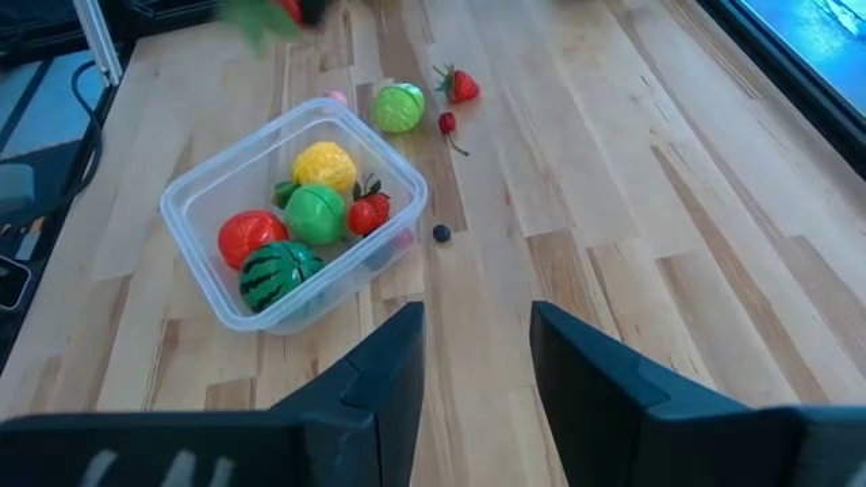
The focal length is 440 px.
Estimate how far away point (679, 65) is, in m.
0.469
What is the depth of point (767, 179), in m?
0.377
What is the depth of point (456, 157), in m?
0.434
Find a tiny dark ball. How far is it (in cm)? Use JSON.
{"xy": [440, 230], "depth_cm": 38.2}
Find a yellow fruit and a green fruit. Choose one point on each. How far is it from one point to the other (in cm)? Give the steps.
Yellow fruit: pixel (322, 167), depth ≈ 39.1 cm
Green fruit: pixel (398, 103), depth ≈ 44.9 cm
Offset in the image plane ≈ 9.8 cm
Depth offset = 44.9 − 39.1 = 5.8 cm
Distance = √(offset in the image plane² + depth offset²) = √(9.8² + 5.8²) = 11.4 cm
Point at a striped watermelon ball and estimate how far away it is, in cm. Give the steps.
Pixel: (284, 263)
Edges: (241, 294), (307, 247)
Size in pixels = √((307 − 241)² + (294 − 247)²) = 81 px
Real size ≈ 5.9 cm
Depth = focal length × real size / size in pixels = 440 × 5.9 / 81 = 32.0 cm
